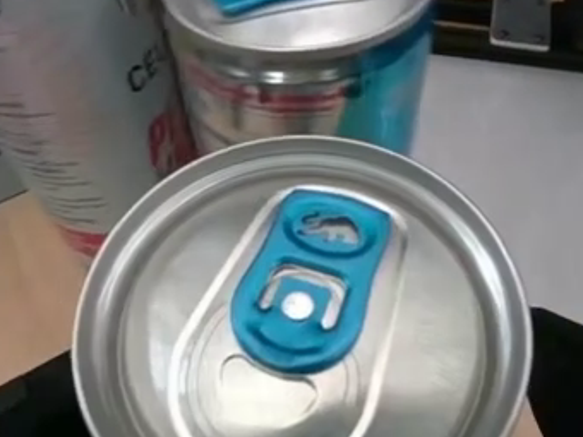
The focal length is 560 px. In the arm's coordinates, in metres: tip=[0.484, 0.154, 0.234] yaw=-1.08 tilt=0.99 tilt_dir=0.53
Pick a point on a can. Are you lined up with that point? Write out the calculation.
Can: at (300, 347)
Going straight down, the gripper lands at: (339, 330)
Error right in the picture ≈ -0.007 m
Error up in the picture ≈ -0.017 m
Picture right, in the arm's axes = (cos(yaw), sin(yaw)) = (cos(-1.08), sin(-1.08)) = (0.471, -0.882)
Picture up, in the arm's axes = (-sin(yaw), cos(yaw)) = (0.882, 0.471)
Move = error right × picture right + error up × picture up = -0.007 × (0.471, -0.882) + (-0.017) × (0.882, 0.471) = (-0.018, -0.002) m
Target = tip + move = (0.484, 0.154) + (-0.018, -0.002) = (0.466, 0.152) m
Distance to move = √((-0.018)² + (-0.002)²) = 0.018 m
Lined up (within 0.02 m)? 0.018 < 0.02, so yes
